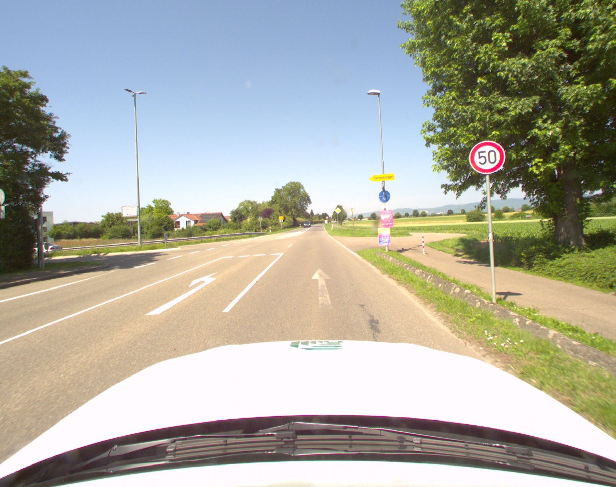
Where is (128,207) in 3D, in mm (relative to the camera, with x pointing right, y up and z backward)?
(-14650, 2989, -26686)

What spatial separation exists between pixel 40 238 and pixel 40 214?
109cm

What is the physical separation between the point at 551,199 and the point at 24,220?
74.4 ft

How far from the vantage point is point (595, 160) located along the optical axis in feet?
32.3

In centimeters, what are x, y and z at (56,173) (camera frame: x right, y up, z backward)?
(-1455, 406, -1879)

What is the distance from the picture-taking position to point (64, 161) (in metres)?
19.8

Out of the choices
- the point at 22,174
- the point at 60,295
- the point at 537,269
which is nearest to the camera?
the point at 60,295

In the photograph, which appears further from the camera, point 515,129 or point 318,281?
point 515,129

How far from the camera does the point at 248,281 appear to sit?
857 cm

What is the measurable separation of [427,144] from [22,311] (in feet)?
44.0

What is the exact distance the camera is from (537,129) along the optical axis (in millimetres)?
8876

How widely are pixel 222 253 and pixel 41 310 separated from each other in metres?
12.2

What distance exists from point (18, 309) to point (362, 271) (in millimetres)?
8127

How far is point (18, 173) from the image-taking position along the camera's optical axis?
1371 cm

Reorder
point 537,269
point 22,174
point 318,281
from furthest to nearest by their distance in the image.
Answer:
point 22,174 → point 537,269 → point 318,281

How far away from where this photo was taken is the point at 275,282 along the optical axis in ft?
26.8

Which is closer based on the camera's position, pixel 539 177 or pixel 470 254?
pixel 539 177

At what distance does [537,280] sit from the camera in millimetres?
9223

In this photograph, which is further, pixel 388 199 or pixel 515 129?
pixel 388 199

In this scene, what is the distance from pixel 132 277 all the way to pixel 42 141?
10.4m

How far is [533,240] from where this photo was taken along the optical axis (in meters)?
11.5

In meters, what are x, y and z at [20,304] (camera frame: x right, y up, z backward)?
(-6.81, -1.39, -7.96)

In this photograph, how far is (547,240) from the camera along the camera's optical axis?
1113cm
